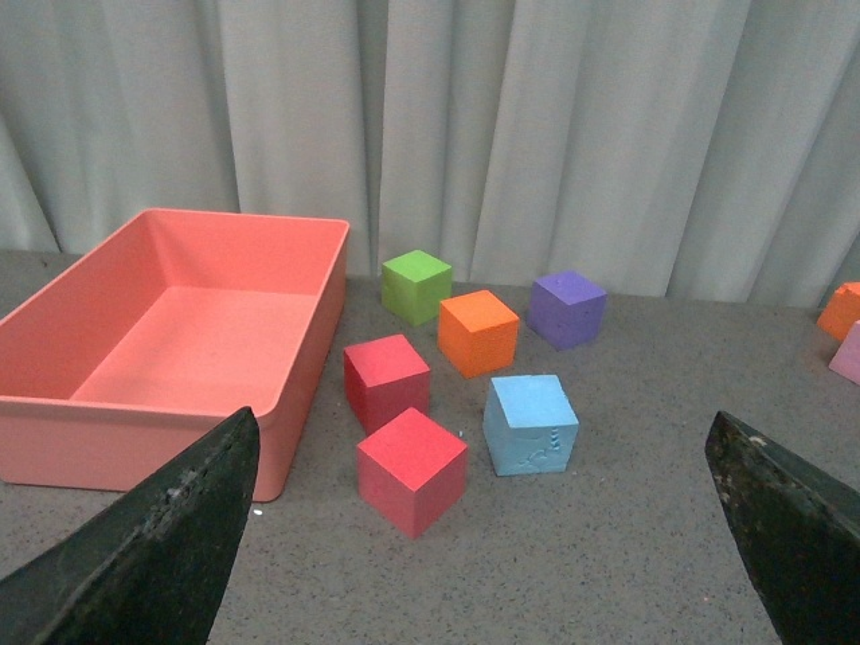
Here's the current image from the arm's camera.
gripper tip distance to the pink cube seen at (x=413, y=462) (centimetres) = 29.1
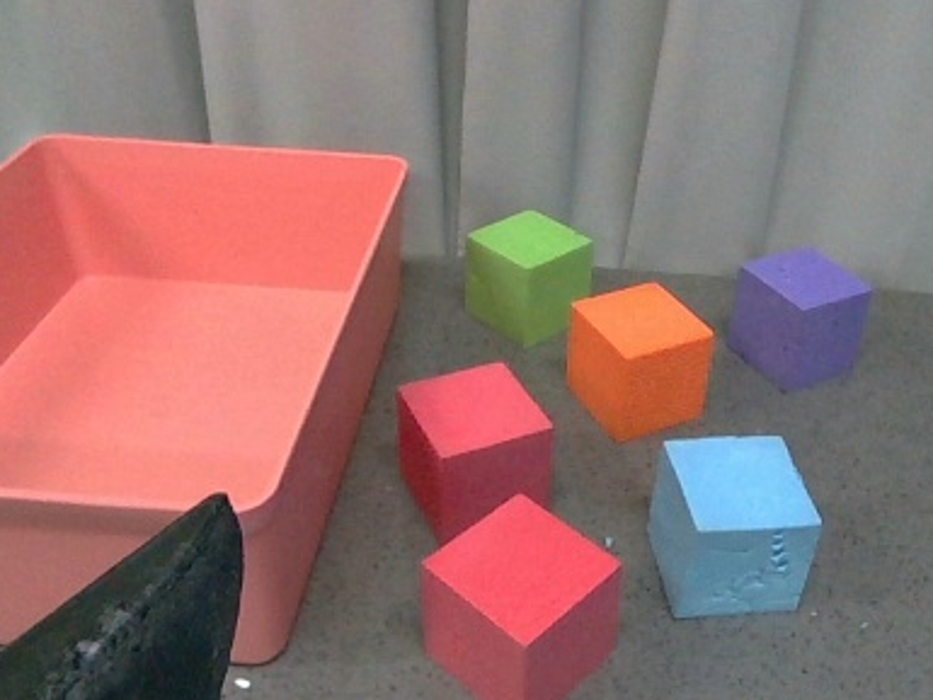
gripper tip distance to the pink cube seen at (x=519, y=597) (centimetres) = 28.9
